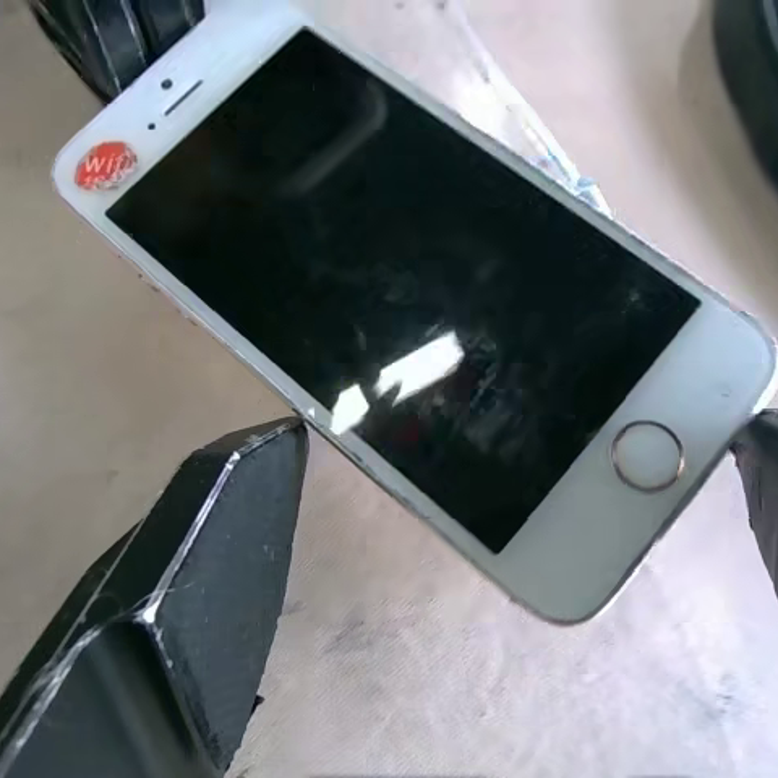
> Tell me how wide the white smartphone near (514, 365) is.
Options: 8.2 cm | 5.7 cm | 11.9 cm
5.7 cm
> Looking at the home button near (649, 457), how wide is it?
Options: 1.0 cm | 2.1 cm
1.0 cm
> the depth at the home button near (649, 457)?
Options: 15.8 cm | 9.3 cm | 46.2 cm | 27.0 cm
9.3 cm
